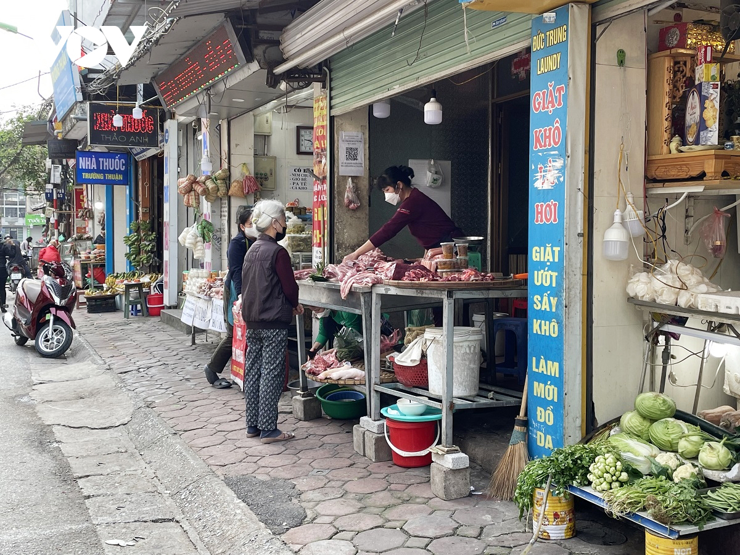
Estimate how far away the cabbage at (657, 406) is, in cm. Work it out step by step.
Edges: (634, 402), (676, 410)
True size ≈ 24.5 cm
Size in the image = √((676 - 634)² + (410 - 402)²) = 43 px
Focal length ≈ 680 px
Distance = focal length × true size / size in the image = 680 × 24.5 / 43 = 387.4 cm
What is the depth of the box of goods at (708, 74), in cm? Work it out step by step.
Edges: (694, 73), (719, 73)
True size ≈ 14.8 cm
Size in the image = 719 - 694 = 25 px
Distance = focal length × true size / size in the image = 680 × 14.8 / 25 = 402.6 cm
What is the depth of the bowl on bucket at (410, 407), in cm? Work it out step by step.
Edges: (396, 402), (425, 411)
True size ≈ 22.3 cm
Size in the image = √((425 - 396)² + (411 - 402)²) = 30 px
Distance = focal length × true size / size in the image = 680 × 22.3 / 30 = 505.5 cm
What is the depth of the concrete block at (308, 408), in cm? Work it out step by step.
Edges: (292, 408), (321, 408)
True size ≈ 27.7 cm
Size in the image = 321 - 292 = 29 px
Distance = focal length × true size / size in the image = 680 × 27.7 / 29 = 649.5 cm
